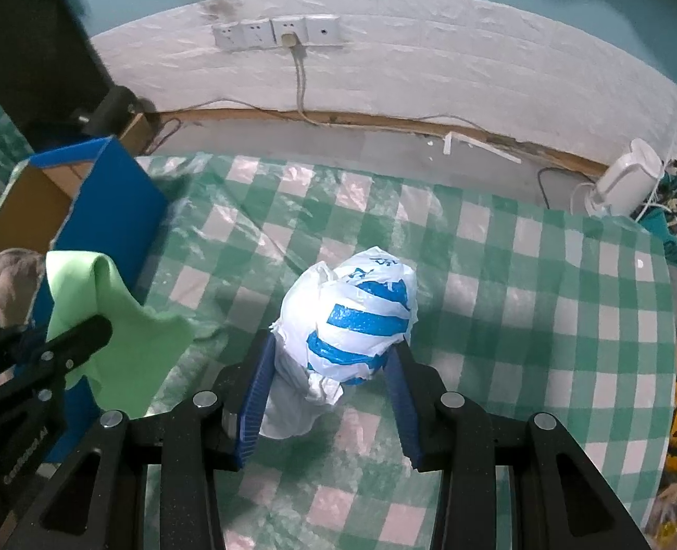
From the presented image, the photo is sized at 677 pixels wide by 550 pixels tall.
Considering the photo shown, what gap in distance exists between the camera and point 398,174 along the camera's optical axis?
77.2 centimetres

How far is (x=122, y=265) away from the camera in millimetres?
262

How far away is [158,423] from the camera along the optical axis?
0.228ft

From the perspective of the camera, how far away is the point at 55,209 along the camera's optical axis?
32.5 cm

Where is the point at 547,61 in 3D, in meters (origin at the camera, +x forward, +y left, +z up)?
(0.493, -0.482, 0.473)

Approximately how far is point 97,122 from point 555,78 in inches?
49.93

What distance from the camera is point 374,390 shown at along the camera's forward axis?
0.248m

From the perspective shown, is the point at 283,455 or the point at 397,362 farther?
the point at 283,455

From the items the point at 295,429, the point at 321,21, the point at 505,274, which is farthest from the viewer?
the point at 321,21

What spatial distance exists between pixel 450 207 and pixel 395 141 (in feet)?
1.970

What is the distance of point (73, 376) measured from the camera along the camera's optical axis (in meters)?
0.124

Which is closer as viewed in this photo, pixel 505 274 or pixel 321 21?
pixel 505 274

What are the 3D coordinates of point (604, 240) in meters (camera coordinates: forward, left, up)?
(0.259, -0.289, 0.032)

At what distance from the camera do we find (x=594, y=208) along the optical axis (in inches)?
25.13

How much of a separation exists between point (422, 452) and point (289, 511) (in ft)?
0.688

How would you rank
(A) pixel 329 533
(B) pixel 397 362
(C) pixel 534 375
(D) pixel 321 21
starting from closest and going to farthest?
(B) pixel 397 362 → (A) pixel 329 533 → (C) pixel 534 375 → (D) pixel 321 21

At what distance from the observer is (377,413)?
0.788ft

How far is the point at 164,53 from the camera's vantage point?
67.2cm

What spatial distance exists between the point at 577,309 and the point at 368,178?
24.7cm

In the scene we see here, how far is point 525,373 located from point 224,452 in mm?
265

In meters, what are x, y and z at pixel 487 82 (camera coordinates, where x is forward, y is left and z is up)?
(0.611, -0.364, 0.455)

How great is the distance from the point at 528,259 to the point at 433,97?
616 millimetres
